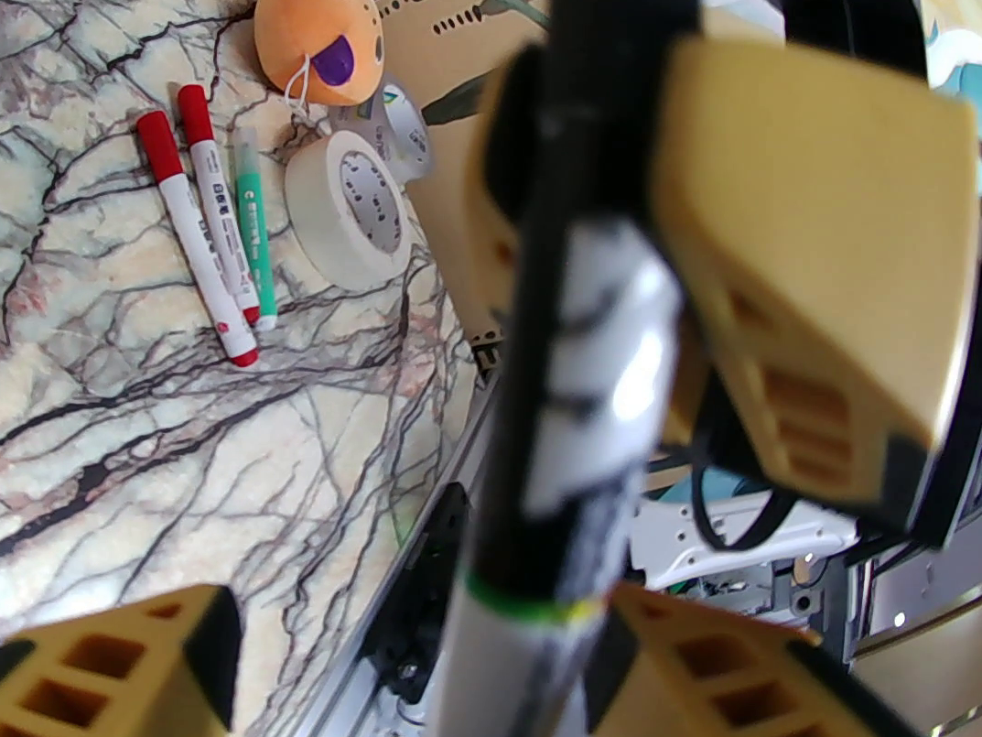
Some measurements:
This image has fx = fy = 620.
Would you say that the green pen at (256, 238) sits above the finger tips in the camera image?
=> yes
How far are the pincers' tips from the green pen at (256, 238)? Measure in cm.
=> 28.4 centimetres
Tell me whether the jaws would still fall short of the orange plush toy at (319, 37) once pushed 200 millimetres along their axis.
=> yes
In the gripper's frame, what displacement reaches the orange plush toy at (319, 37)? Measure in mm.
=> left by 41 millimetres, up by 75 millimetres, forward by 354 millimetres
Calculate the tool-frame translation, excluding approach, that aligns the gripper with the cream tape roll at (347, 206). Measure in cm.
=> left by 2.5 centimetres, down by 3.8 centimetres
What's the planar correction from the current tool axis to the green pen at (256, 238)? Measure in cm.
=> left by 7.4 centimetres, down by 3.7 centimetres
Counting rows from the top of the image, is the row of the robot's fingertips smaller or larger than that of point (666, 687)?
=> smaller
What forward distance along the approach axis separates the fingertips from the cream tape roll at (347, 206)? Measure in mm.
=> 333 millimetres
